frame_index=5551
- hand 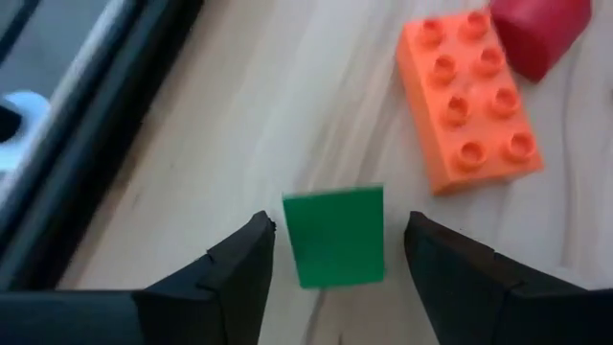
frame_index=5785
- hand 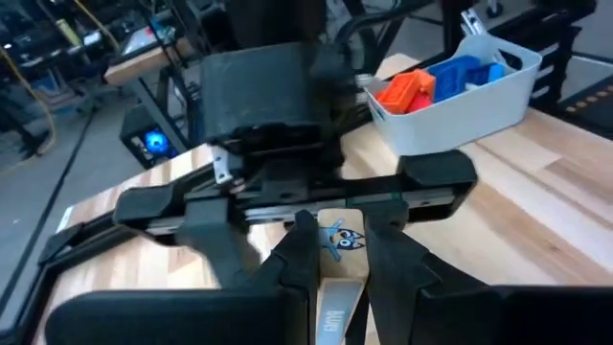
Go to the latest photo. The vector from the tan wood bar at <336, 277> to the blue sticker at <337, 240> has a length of 1.1 centimeters.
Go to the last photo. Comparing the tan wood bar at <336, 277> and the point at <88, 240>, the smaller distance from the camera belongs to the tan wood bar at <336, 277>.
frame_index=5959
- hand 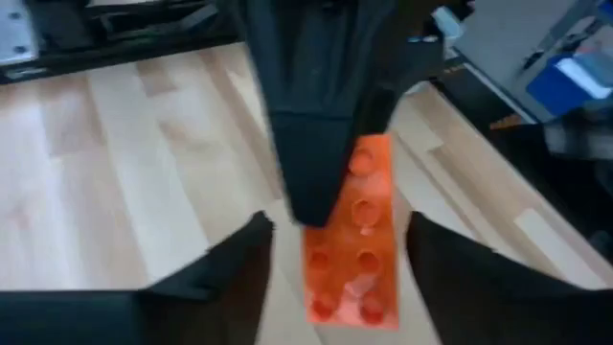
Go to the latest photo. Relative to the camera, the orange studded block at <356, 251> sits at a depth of 9.5 centimeters.
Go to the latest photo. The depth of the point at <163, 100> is 29.3 centimeters.
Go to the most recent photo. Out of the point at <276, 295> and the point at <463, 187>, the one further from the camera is the point at <463, 187>.
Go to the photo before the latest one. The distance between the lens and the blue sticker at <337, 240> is 9.4 centimeters.
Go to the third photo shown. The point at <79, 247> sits 21.1 centimeters from the camera.
